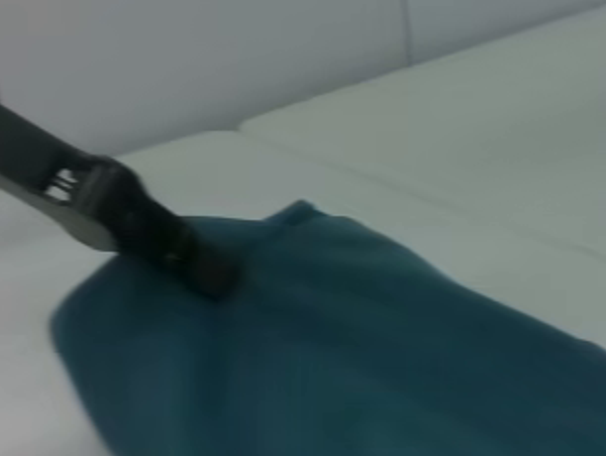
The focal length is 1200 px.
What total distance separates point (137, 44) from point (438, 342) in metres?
0.466

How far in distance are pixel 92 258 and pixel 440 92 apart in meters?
0.375

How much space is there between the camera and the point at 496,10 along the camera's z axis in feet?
3.771

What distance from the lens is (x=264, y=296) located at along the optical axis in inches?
26.17

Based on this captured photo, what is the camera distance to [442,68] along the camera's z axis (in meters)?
1.087

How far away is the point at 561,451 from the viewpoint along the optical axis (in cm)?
49.7

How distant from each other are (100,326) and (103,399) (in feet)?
0.214

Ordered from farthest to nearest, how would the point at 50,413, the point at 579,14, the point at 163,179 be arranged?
the point at 579,14 → the point at 163,179 → the point at 50,413

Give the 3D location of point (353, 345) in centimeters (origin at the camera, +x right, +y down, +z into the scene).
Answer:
(2.5, 5.9, 60.2)

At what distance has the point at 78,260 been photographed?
2.519ft

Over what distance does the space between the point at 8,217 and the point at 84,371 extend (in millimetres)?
285

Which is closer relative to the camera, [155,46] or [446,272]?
[446,272]

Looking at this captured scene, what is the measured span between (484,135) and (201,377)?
15.07 inches

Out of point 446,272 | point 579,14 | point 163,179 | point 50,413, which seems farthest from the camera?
point 579,14

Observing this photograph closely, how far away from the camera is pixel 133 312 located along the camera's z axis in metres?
0.639

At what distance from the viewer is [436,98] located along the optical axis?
3.285ft

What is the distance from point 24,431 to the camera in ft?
1.893

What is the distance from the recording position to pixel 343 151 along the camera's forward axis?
90.0cm

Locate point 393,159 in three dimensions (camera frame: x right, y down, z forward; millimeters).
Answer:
(66, -50, 871)

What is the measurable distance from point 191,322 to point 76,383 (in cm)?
6.7

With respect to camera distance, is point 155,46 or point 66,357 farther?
point 155,46

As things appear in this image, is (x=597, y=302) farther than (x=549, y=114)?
No

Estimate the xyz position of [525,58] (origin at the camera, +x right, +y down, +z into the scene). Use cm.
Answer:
(20.2, -15.4, 107.7)
